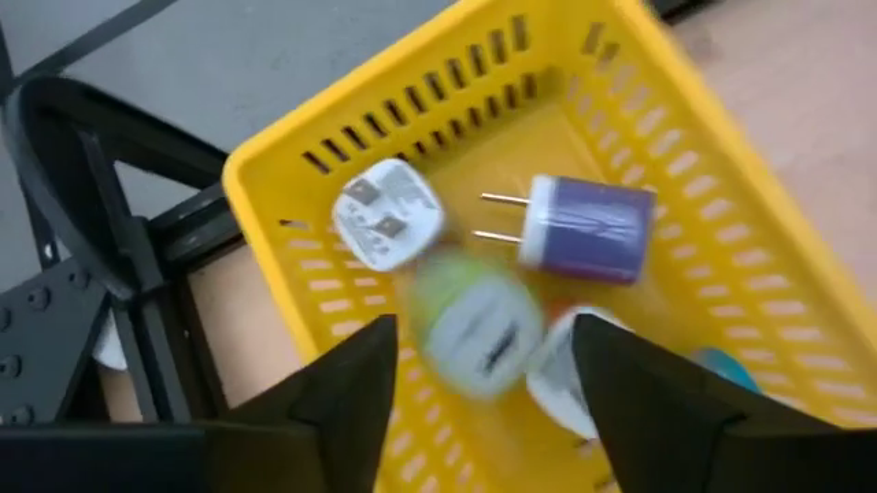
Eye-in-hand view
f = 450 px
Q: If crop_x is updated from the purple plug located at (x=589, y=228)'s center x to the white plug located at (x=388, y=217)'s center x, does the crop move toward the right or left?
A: left
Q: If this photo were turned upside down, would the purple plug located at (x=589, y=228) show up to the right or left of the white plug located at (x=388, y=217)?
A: left
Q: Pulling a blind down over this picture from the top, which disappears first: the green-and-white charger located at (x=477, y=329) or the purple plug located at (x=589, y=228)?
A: the purple plug
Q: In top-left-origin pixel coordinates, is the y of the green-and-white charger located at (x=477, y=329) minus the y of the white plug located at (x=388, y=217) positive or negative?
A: positive
